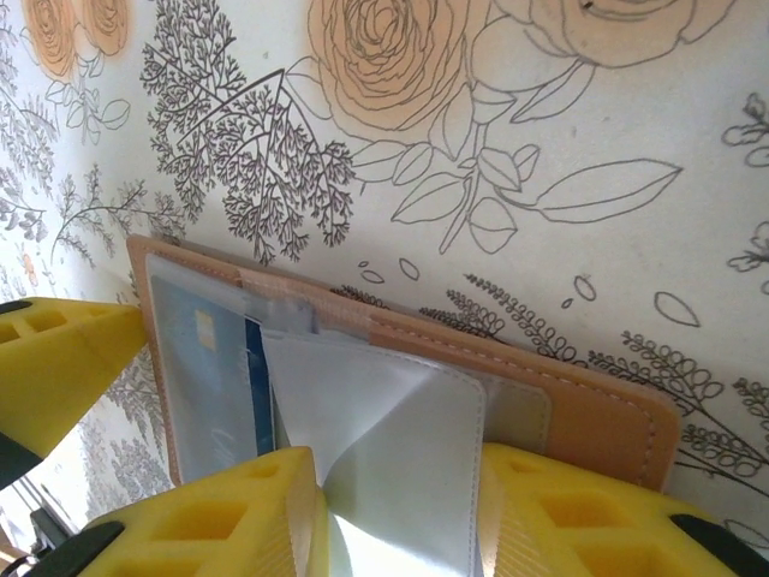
**Question:** Should the operator aim the camera further left or right to push the card holder seen at (577, 385) out of the frame sooner?
**Answer:** left

**Question:** In which direction, right or left, would the card holder seen at (577, 385) travel across the frame if it were brought toward the middle?
**Answer:** left

**Question:** Imagine arms parked at each side of the frame. Which arm, left or right, would need to stretch less to reach the sleeved card seen at (204, 373)?
**Answer:** left

